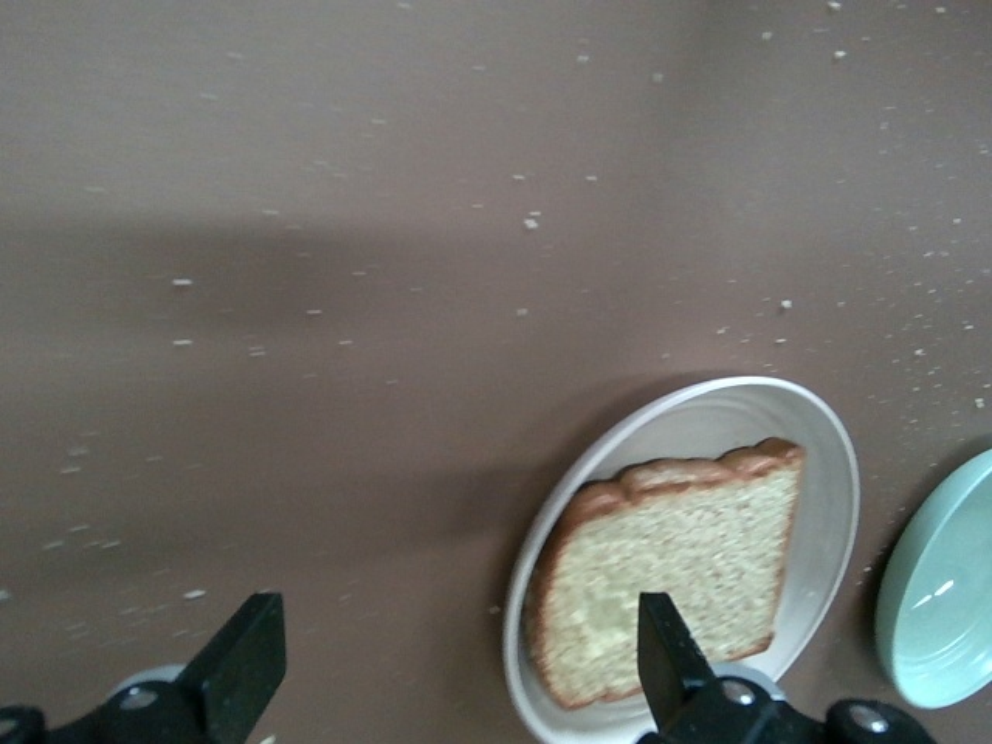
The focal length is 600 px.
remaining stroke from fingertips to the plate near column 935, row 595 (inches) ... 10
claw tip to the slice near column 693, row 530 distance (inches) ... 6
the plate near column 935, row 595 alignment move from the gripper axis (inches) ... right: 13 / down: 5
